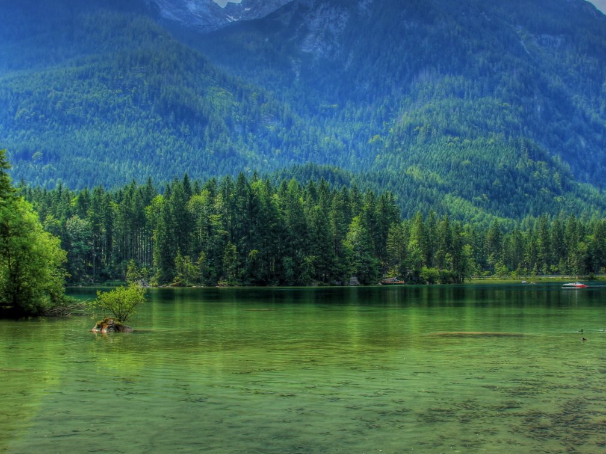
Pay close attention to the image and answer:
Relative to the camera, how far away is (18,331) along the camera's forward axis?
124ft

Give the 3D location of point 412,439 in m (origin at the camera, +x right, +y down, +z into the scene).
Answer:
(2.32, 4.48, 12.68)

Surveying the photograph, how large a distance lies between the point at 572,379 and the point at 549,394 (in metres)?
3.44

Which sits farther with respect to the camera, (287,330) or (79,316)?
(79,316)

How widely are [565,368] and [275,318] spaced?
29.7m

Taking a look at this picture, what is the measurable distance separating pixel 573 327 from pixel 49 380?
3442 cm

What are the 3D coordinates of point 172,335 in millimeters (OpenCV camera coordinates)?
(-7772, 6501, 36056)

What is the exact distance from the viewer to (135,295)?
131ft

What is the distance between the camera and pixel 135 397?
17.1 metres

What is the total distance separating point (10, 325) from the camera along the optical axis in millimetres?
41495

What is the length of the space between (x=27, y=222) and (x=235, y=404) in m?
39.0

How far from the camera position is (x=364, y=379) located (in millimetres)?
20724

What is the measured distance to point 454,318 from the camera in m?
49.5

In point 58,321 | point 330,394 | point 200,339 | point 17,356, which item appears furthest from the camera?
point 58,321

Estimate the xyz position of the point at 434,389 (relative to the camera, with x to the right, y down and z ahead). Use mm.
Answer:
(4070, 5026, 18539)

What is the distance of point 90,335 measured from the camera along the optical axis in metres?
35.8

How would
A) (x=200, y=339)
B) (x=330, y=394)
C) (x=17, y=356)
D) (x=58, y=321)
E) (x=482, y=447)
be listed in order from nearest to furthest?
(x=482, y=447) → (x=330, y=394) → (x=17, y=356) → (x=200, y=339) → (x=58, y=321)

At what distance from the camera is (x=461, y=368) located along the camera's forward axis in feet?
75.1

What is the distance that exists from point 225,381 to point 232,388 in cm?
131

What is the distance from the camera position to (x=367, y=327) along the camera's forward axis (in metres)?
41.7

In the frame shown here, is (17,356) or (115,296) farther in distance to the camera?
(115,296)

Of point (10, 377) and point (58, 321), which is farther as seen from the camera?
point (58, 321)

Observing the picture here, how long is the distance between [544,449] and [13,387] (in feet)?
50.2
